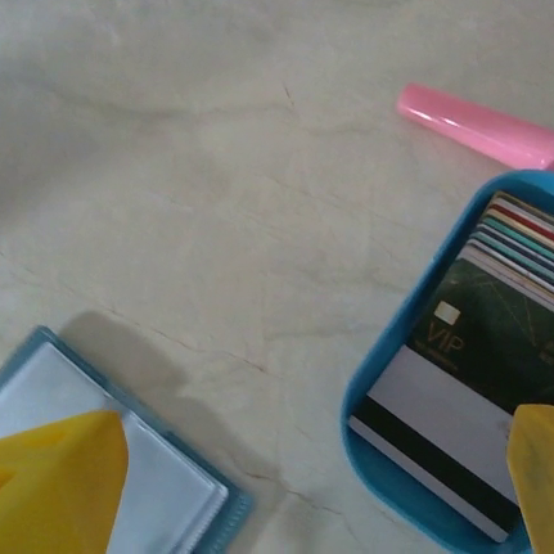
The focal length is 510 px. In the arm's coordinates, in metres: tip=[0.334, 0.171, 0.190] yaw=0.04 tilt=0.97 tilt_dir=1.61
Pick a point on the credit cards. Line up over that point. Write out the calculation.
Credit cards: pixel (521, 323)
Spot straight below the gripper: (318, 494)
Offset right in the picture: about 0.100 m
Offset up in the picture: about 0.073 m
Picture right, in the arm's axes = (cos(yaw), sin(yaw)) = (cos(0.04), sin(0.04)) = (0.999, 0.040)
Picture up, in the arm's axes = (-sin(yaw), cos(yaw)) = (-0.040, 0.999)
Move = offset right * picture right + offset up * picture up = 0.100 * (0.999, 0.040) + 0.073 * (-0.040, 0.999) = (0.097, 0.077) m
Goal = tip + move = (0.334, 0.171) + (0.097, 0.077) = (0.431, 0.248) m
Distance to move = sqrt(0.097^2 + 0.077^2) = 0.124 m
Already lined up (within 0.02 m)? 0.124 >= 0.02, so no
